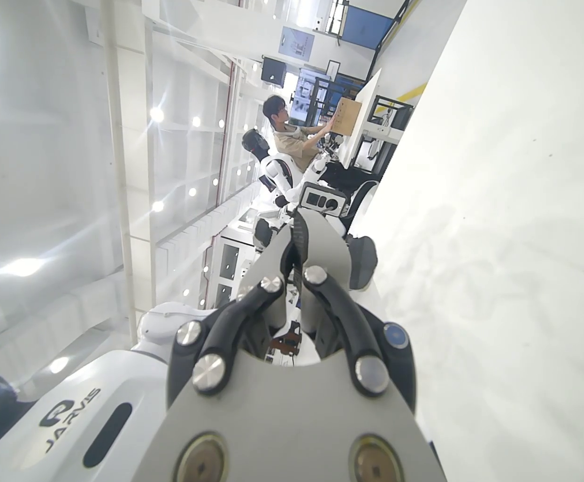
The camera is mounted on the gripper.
Quick check: how far is the spot at column 152, row 208 from the spot at column 136, row 156 (m)?
0.8 m.
Which is further off, the spot at column 238, row 115 or the spot at column 421, row 231?
The spot at column 238, row 115.
What's the camera's distance to the spot at column 152, row 208 (m)?
3.6 m.
Length of the straight line joining the spot at column 421, row 231 and the spot at column 238, row 115 (m)?
5.7 m.
Of the spot at column 426, row 279 and the spot at column 132, row 114, which lies nearer to the camera?
The spot at column 426, row 279.
How far does the spot at column 136, row 156 lie from the point of view of this shot (m)?
3.2 m.
In this picture, how far from the camera is the spot at column 73, row 442 (m)?
0.3 m.
